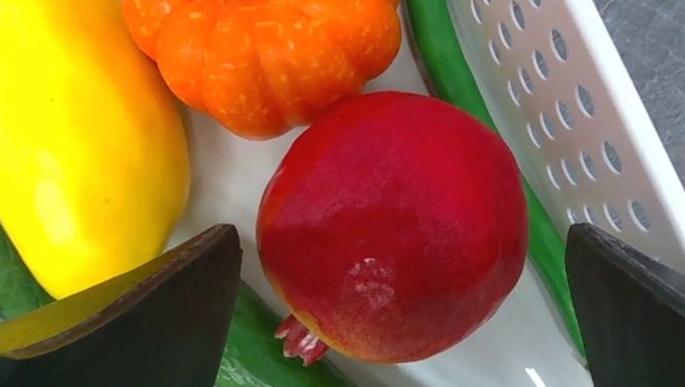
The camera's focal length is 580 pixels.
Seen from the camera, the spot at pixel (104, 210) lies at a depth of 6.7 inches.
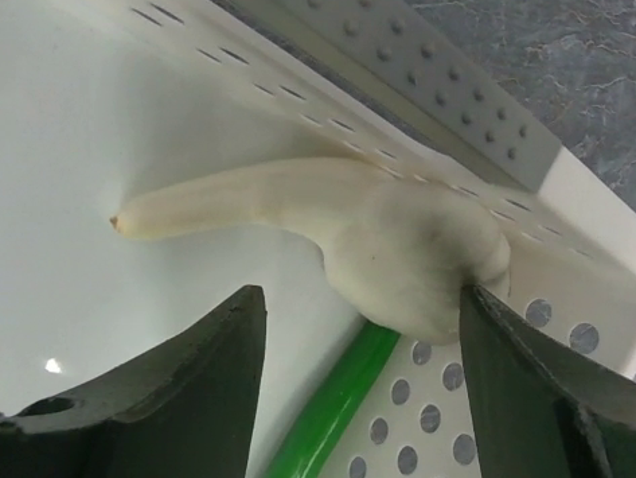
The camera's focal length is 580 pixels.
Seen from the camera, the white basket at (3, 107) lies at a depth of 5.2 inches.
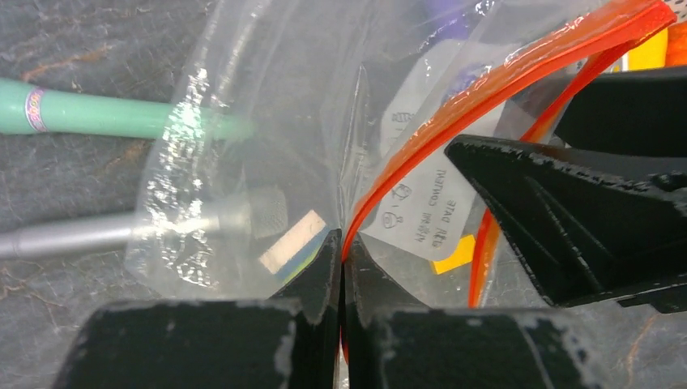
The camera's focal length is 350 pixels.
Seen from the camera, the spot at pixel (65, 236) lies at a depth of 11.1 inches.
